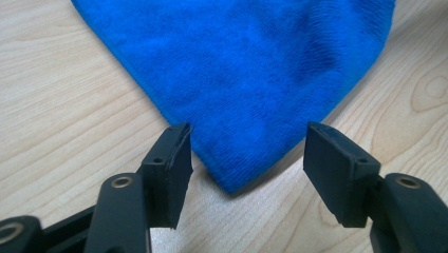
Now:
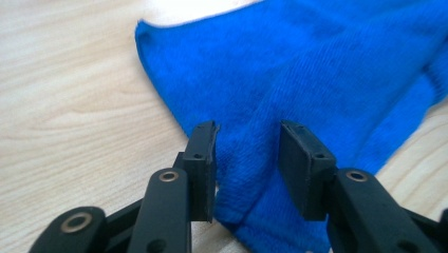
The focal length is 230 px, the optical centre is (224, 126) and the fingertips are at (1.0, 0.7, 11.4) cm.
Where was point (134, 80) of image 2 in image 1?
[68, 17]
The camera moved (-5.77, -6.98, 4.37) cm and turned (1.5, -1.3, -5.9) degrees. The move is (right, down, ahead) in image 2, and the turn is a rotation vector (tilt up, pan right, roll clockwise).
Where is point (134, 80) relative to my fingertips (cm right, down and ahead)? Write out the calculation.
Same point in image 1: (68, 17)
Lens distortion: small
Corrected for the turn = (68, 17) rotated by (-1.5, 1.3, 5.9) degrees = (89, 11)
Shift in y = 11 − 80 = -69 px
Pixels from centre = 11 − 126 = -115 px
Depth = (focal length × move down − pixels from centre × move ahead) / shift = (230 × (-6.98) − (-115) × 4.37) / (-69) = (-1605.4 − (-502.55)) / (-69) = -1102.85 / (-69) = 16.0 cm
Right of the camera = (x − centre x) × depth / focal length = (134 − 224) × 16.0 / 230 = -6.3 cm
Down from the camera = (y − centre y) × depth / focal length = (80 − 126) × 16.0 / 230 = -3.2 cm
From the fingertips = (right, down, depth) − fingertips = (-6.3, -3.2, 16.0) − (1.0, 0.7, 11.4) = (-7.3, -3.9, 4.6) cm
If I closed now, would that point be between the fingertips? no
